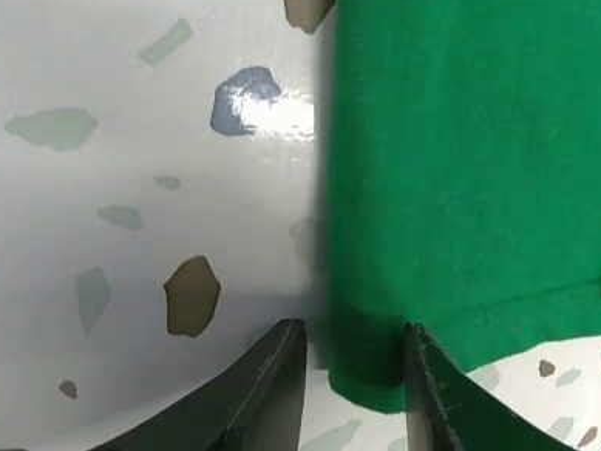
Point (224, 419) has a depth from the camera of 8.8 cm.
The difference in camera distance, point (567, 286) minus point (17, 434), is 3.7 cm.
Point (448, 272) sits 15.3 cm from the camera.
